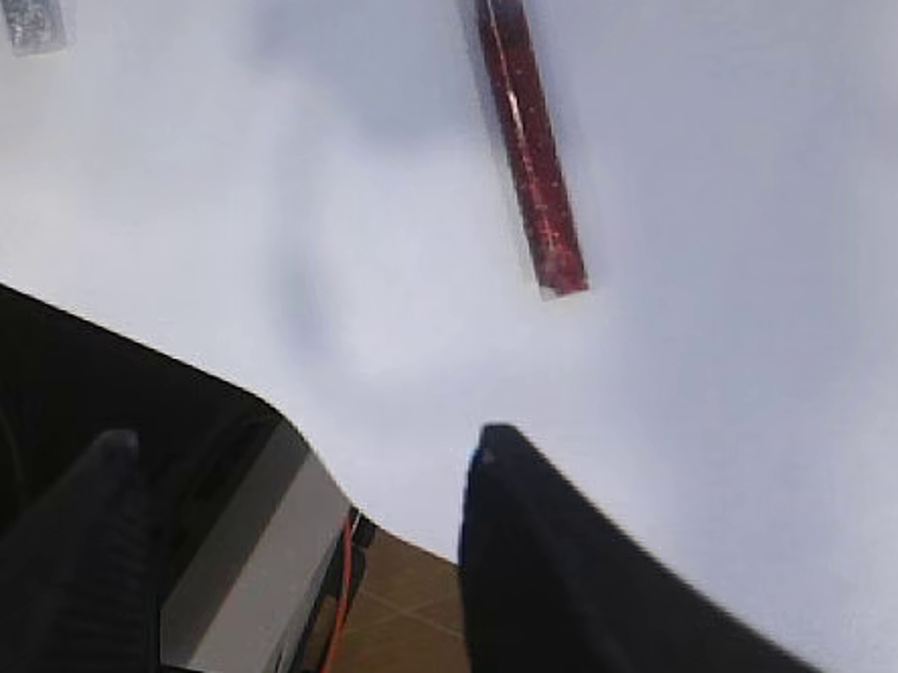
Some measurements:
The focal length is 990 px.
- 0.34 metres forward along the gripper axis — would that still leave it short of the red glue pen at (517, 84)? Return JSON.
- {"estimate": false}
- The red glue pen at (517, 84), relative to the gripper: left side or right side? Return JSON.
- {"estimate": "right"}
